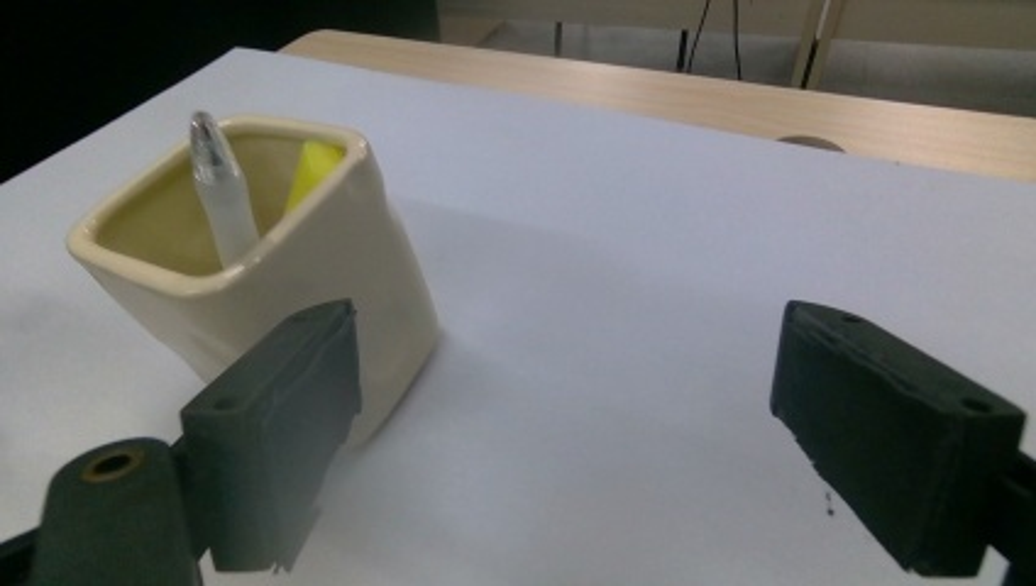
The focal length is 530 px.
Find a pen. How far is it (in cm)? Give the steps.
Pixel: (221, 186)
Edge pixels: (198, 193), (242, 179)
Apparent span = √((242 − 198)² + (193 − 179)²) = 46 px
Actual span ≈ 1.1 cm
Depth = focal length × actual span ÷ apparent span = 530 × 1.1 ÷ 46 = 12.7 cm
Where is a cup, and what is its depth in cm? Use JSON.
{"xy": [333, 252], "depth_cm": 16.8}
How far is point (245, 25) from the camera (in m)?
0.976
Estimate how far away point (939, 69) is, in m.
1.468
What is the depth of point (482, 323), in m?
0.257
